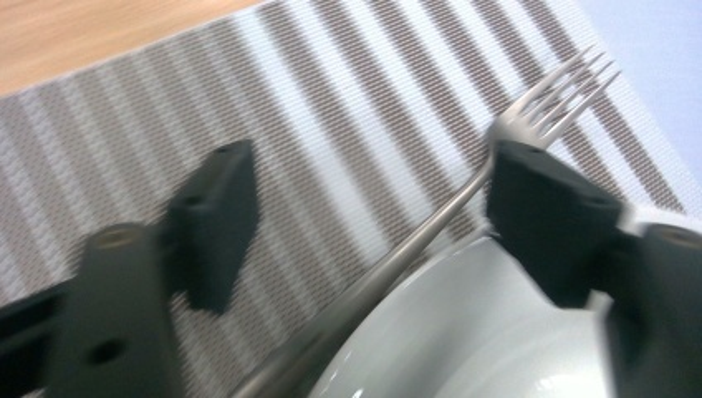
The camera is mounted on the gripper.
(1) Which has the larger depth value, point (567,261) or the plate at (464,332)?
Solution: the plate at (464,332)
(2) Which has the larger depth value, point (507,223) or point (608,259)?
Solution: point (507,223)
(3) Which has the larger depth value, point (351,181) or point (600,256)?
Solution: point (351,181)
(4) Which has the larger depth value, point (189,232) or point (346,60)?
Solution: point (346,60)
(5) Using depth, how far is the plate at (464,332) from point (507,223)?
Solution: approx. 4.6 centimeters
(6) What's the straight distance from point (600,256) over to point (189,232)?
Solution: approx. 8.8 centimeters
